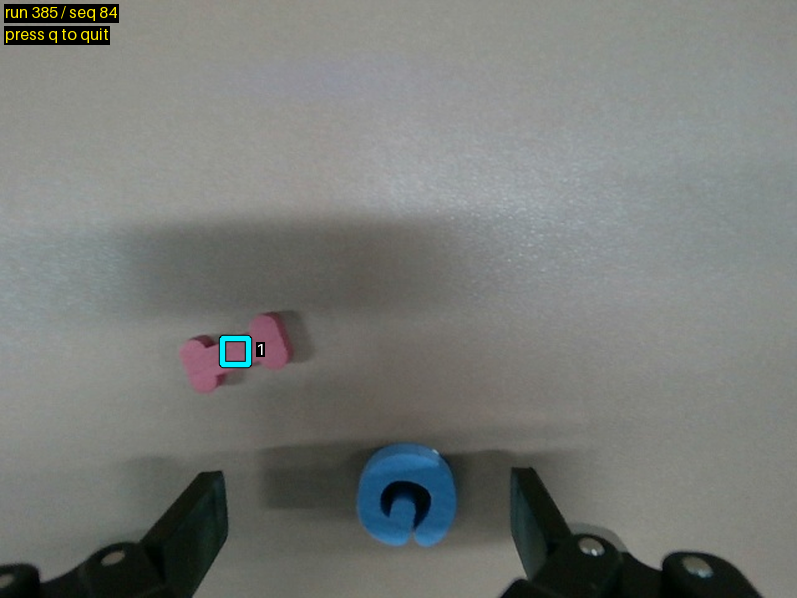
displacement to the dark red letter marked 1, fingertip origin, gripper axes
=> Move 4.0 cm to the left, 4.6 cm up and 1.2 cm back.
